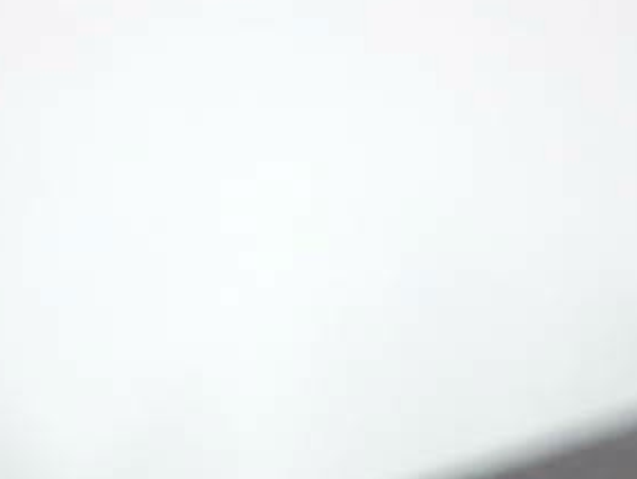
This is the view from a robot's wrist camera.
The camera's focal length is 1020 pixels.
> Depth of point (127,372) from the viewer?
787 mm
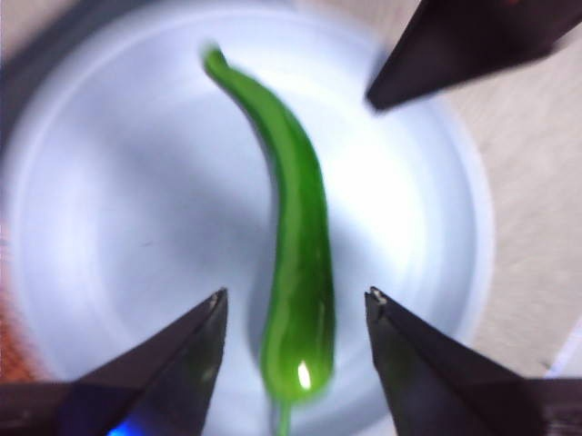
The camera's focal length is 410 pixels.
> Depth of point (556,173) from the viewer?
312 mm
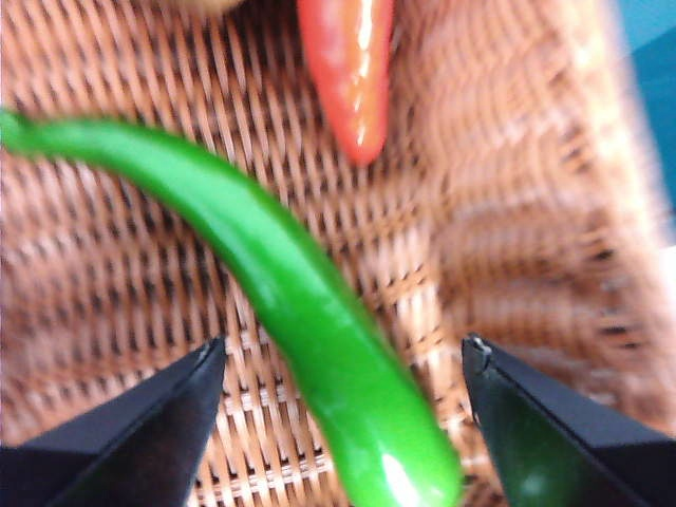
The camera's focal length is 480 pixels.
> Depth of the basket @ (507,211) from the viewer?
131 mm
